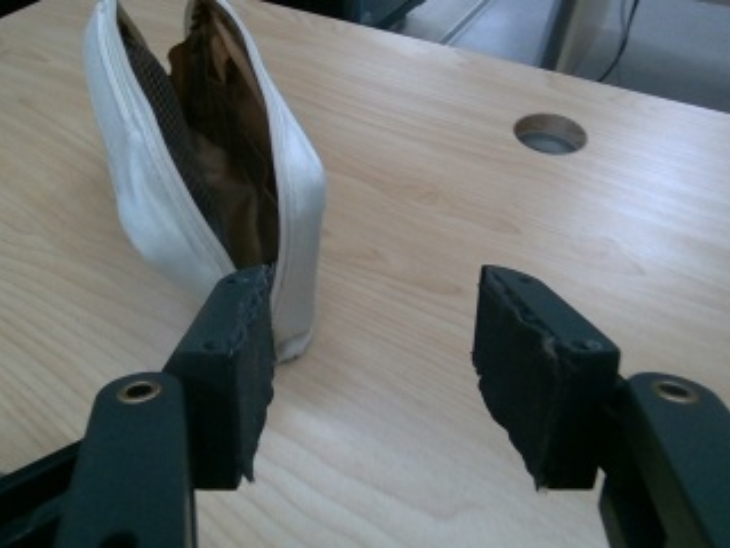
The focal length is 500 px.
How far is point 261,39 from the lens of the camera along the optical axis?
45.1 centimetres

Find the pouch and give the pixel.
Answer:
(195, 172)

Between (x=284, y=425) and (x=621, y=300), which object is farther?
(x=621, y=300)

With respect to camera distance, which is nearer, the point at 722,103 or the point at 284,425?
the point at 284,425

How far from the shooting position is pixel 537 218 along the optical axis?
304 mm

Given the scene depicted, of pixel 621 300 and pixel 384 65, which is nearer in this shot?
pixel 621 300

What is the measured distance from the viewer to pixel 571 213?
0.31m

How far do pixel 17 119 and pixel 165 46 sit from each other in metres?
0.15

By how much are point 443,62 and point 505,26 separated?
1661mm

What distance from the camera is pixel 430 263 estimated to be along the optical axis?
0.917 feet

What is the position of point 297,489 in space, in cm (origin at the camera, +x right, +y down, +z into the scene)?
(-2.8, 8.9, 20.2)

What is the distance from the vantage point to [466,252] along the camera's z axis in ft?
0.94

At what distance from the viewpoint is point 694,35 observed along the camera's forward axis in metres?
1.70

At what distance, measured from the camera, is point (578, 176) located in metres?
0.33

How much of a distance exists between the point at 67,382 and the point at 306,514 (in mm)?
132

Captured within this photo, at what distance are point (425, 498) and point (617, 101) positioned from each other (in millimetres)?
331

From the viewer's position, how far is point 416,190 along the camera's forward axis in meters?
0.32

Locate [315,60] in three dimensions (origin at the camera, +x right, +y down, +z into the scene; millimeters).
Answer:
(-43, -184, 424)
